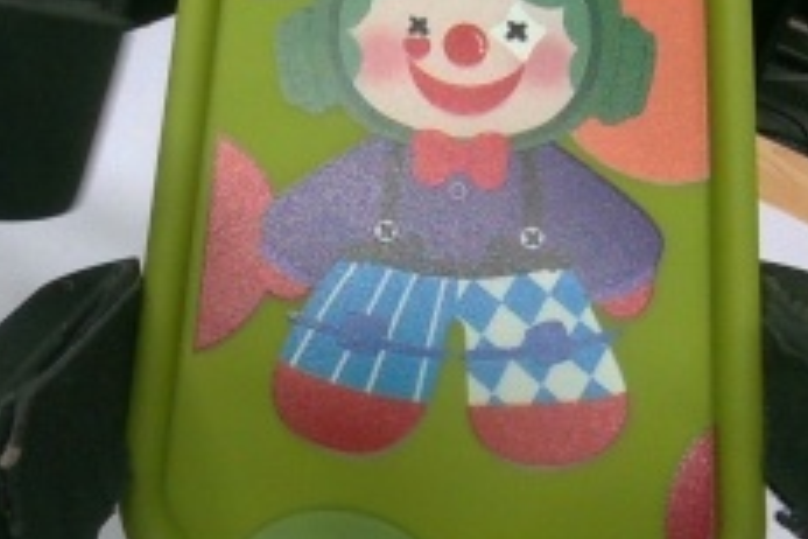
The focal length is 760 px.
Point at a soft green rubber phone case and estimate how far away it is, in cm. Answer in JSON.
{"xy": [445, 435], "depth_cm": 8.2}
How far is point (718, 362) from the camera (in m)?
0.081
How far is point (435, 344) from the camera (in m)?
0.083
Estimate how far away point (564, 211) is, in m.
0.085
